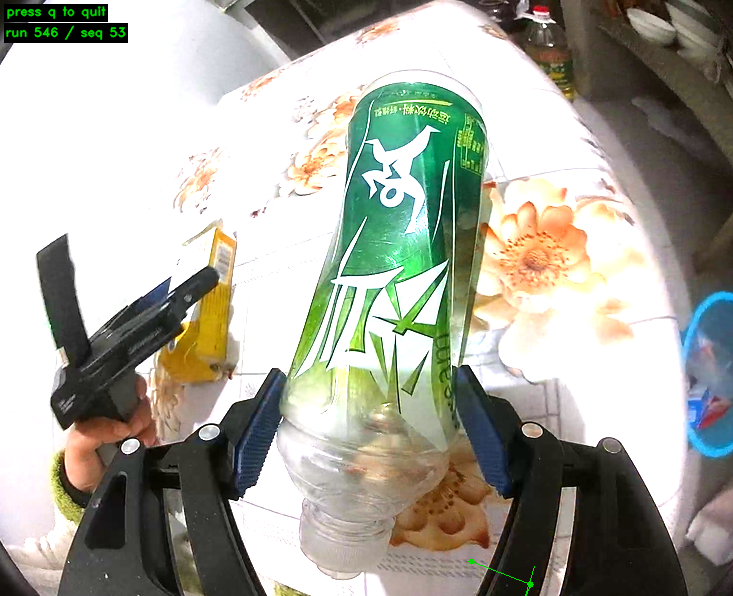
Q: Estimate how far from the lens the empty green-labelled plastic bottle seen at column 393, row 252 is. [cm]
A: The empty green-labelled plastic bottle seen at column 393, row 252 is at a depth of 10.3 centimeters.
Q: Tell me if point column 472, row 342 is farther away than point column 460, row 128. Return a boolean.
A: True
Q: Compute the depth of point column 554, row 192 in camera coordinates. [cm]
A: From where the picture was taken, point column 554, row 192 is about 13.3 centimeters away.
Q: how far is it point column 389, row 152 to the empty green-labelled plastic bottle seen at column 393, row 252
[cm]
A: The empty green-labelled plastic bottle seen at column 393, row 252 lies at a distance from point column 389, row 152 of about 4.3 centimeters.
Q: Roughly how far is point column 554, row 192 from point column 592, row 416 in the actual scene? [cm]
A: From point column 554, row 192 to point column 592, row 416 it is 11.9 centimeters.
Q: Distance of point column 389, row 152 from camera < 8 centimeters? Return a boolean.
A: False
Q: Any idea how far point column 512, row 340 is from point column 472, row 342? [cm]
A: The estimated distance from point column 472, row 342 to point column 512, row 340 is 2.0 centimeters.
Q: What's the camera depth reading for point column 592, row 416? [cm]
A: The z-distance from the camera to point column 592, row 416 is 9.3 centimeters.
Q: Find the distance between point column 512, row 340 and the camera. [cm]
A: Seen from the camera, point column 512, row 340 lies at a depth of 12.4 centimeters.
